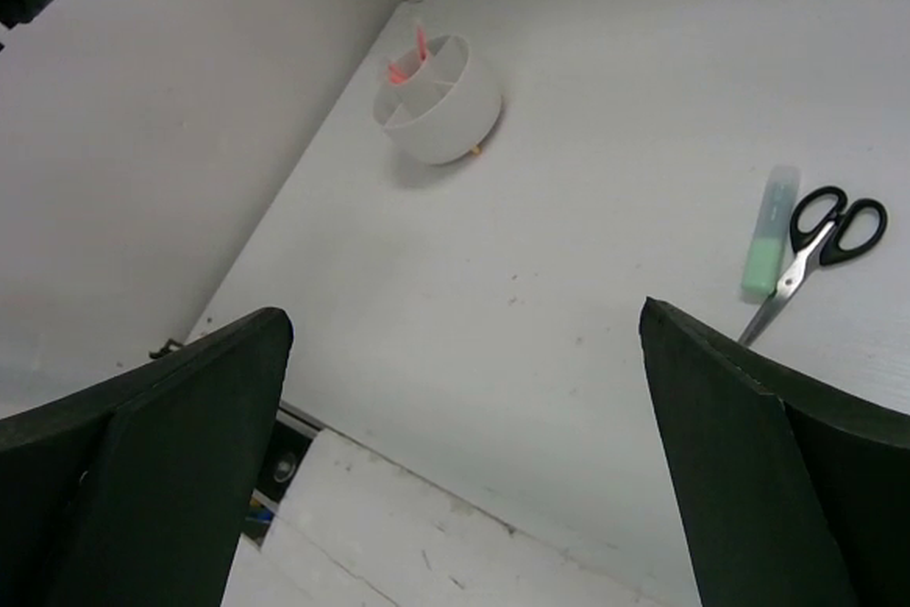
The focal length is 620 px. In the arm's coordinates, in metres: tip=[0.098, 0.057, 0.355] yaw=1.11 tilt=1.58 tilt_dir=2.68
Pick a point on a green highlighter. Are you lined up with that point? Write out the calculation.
Green highlighter: pixel (765, 256)
Where the gripper would land if it went straight down: (781, 576)
Gap right in the image ≈ 0.055 m (as if seen from straight overhead; perspective puts the point's pixel left of the landing spot)
Gap up in the image ≈ 0.210 m
Image right, in the arm's axes = (cos(yaw), sin(yaw)) = (cos(1.11), sin(1.11)) = (0.445, 0.896)
Image up, in the arm's axes = (-sin(yaw), cos(yaw)) = (-0.896, 0.445)
Move = gap right × image right + gap up × image up = 0.055 × (0.445, 0.896) + 0.210 × (-0.896, 0.445) = (-0.164, 0.143) m
New position = tip + move = (0.098, 0.057) + (-0.164, 0.143) = (-0.066, 0.200) m
Distance to move = √((-0.164)² + 0.143²) = 0.218 m
Lined up (within 0.02 m)? 0.218 ≥ 0.02, so no
